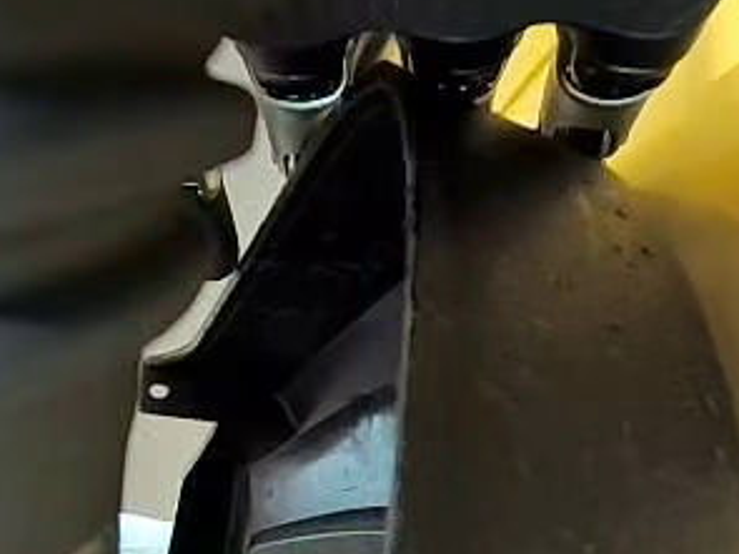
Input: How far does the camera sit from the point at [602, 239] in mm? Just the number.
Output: 106
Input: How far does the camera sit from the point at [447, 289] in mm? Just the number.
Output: 87
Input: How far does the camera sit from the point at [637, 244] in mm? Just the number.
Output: 109
